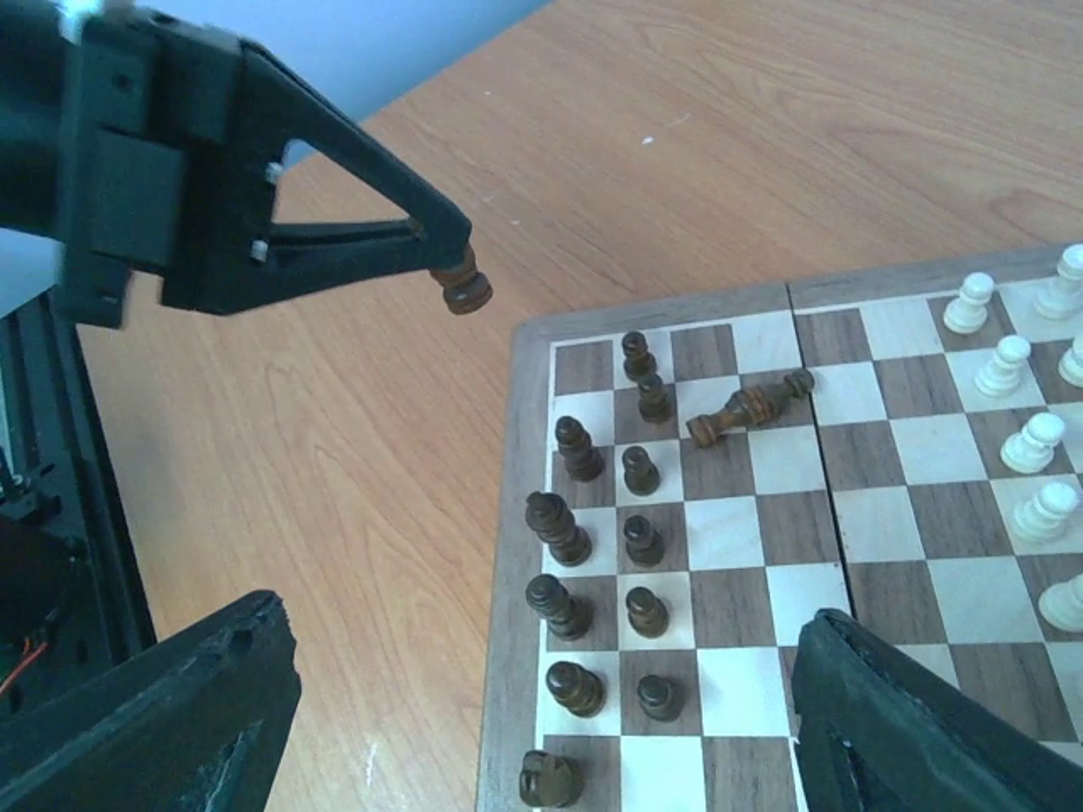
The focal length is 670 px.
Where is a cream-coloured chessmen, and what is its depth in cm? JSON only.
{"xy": [965, 313], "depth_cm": 28.4}
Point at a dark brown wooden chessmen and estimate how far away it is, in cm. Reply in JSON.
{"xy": [750, 406], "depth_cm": 28.3}
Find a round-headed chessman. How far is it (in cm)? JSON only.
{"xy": [1028, 449], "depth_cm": 24.6}
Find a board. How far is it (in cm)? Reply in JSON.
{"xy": [863, 506], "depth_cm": 26.3}
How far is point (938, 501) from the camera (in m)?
0.257
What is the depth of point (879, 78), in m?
0.425
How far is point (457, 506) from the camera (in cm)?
34.3
